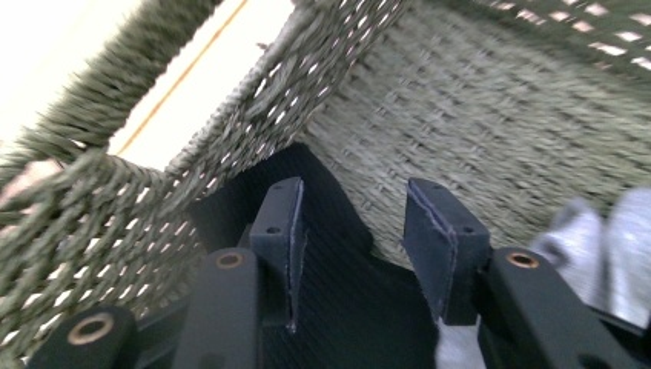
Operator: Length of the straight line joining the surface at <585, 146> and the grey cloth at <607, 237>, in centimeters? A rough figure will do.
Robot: 4 centimeters
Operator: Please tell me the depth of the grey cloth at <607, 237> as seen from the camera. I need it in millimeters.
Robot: 133 millimeters
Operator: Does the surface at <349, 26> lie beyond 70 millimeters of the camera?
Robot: yes
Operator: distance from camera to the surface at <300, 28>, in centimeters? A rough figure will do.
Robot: 13 centimeters
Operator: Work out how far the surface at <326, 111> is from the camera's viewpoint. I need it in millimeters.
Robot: 187 millimeters
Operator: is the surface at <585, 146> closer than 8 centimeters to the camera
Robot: no
